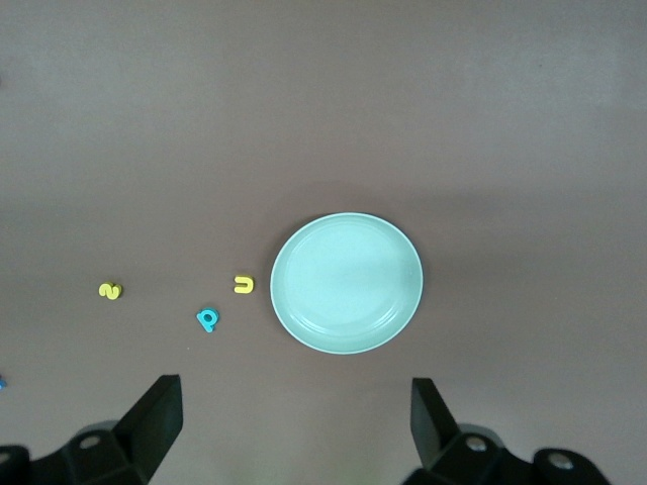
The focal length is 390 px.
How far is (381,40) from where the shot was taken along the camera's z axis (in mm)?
448

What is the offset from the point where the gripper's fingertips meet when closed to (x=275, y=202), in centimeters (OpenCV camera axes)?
(-5.3, -11.2, 33.0)

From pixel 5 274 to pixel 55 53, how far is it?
0.929 ft

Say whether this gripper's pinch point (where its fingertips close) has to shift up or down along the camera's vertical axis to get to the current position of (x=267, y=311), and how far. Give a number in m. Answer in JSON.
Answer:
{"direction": "down", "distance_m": 0.033}

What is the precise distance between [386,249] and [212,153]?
25.0 centimetres

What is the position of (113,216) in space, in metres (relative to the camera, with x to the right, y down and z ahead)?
(-0.265, -0.034, 0.486)

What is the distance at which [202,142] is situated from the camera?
0.47 meters

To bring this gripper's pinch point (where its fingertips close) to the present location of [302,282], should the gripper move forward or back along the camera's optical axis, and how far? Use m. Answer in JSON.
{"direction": "forward", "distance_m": 0.359}

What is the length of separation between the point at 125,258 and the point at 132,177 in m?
0.11

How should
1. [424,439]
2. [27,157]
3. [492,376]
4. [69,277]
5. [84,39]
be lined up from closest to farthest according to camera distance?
[424,439], [84,39], [27,157], [69,277], [492,376]

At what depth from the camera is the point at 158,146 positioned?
1.525 ft

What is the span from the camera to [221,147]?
0.47m

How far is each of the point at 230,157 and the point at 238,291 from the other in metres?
0.17

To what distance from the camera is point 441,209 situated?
0.51 m

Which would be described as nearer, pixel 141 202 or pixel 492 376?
pixel 141 202

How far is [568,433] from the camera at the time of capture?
0.62m

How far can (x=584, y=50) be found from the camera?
0.46 metres

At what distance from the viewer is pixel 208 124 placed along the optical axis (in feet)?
1.51

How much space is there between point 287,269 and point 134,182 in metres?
0.22

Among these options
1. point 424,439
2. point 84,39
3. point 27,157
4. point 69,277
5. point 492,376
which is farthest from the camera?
point 492,376

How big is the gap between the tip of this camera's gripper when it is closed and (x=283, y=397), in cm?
44.9

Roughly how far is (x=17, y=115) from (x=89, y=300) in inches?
9.33

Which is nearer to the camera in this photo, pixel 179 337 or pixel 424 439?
pixel 424 439

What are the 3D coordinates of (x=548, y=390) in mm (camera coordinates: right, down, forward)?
(342, 225, 595)

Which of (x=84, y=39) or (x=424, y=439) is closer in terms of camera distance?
(x=424, y=439)

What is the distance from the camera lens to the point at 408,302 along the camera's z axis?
0.53 m

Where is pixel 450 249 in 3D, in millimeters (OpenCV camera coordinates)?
(167, 7, 525)
